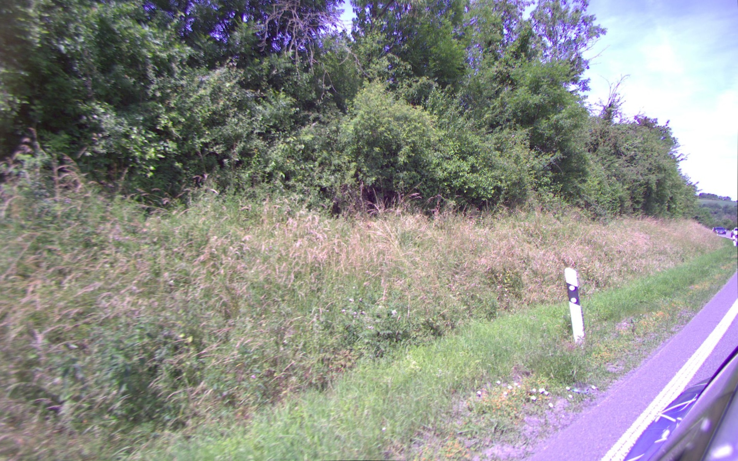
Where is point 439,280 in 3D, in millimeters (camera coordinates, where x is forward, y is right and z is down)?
(6204, 1221, 855)

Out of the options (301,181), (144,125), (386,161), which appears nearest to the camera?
(144,125)

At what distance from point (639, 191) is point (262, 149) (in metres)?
25.5

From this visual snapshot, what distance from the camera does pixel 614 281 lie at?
10.2 metres

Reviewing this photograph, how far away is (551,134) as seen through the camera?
15.9 metres

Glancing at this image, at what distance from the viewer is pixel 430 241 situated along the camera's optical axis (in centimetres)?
732

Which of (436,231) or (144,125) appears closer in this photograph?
(144,125)

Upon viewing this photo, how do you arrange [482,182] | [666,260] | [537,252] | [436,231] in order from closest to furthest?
[436,231] → [537,252] → [482,182] → [666,260]

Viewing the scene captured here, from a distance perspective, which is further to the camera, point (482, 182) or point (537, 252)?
point (482, 182)

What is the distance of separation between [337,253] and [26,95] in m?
4.28

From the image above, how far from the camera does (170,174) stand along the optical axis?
624 centimetres

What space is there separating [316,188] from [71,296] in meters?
5.95

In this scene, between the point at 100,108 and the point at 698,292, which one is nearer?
the point at 100,108

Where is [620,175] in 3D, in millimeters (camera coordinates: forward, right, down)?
(23014, 15484, -2956)

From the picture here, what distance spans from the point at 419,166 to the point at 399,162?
0.89 m

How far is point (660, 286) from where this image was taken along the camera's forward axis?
9.18 m

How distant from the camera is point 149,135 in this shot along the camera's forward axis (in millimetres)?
6345

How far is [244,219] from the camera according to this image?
6.37 metres

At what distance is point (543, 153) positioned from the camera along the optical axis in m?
16.0

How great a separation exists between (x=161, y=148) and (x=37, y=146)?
1488 mm

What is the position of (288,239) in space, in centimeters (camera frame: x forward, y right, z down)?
(588, -116, 19)

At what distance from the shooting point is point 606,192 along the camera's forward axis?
63.2 feet

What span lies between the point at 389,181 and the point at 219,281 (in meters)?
5.46
